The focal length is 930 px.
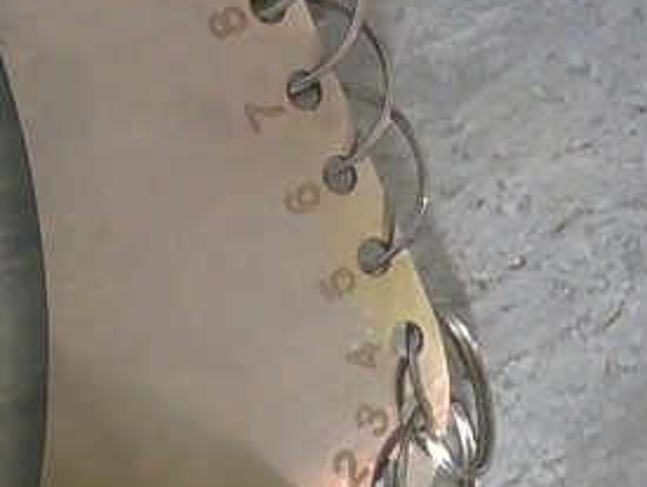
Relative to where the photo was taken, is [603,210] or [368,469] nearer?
[368,469]

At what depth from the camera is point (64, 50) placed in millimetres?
97

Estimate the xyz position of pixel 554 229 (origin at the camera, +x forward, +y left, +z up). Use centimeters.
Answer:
(13.6, -3.3, 0.2)

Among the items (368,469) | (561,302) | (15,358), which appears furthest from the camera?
(561,302)

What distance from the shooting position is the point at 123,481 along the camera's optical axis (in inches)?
3.70

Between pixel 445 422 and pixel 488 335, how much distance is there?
14 millimetres

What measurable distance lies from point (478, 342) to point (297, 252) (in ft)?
0.099

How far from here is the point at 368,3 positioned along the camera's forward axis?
0.122 meters

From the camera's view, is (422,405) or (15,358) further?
(422,405)

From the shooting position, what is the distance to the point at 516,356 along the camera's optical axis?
12.8 cm

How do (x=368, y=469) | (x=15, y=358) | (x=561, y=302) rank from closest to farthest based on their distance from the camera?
1. (x=15, y=358)
2. (x=368, y=469)
3. (x=561, y=302)

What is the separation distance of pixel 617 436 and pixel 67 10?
97 mm

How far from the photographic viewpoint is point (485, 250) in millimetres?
128

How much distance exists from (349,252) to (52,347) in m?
0.039

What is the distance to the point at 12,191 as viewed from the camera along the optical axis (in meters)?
0.092

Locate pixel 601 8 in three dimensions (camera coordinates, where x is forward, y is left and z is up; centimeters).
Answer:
(14.8, -4.4, 3.7)

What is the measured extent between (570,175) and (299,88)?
48 millimetres

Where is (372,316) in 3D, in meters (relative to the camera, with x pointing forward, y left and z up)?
(0.115, -0.006, -0.009)

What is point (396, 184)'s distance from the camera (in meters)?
0.120

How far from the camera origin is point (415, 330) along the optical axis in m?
0.118

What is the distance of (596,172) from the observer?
0.142 meters

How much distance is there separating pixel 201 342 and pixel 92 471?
0.060ft
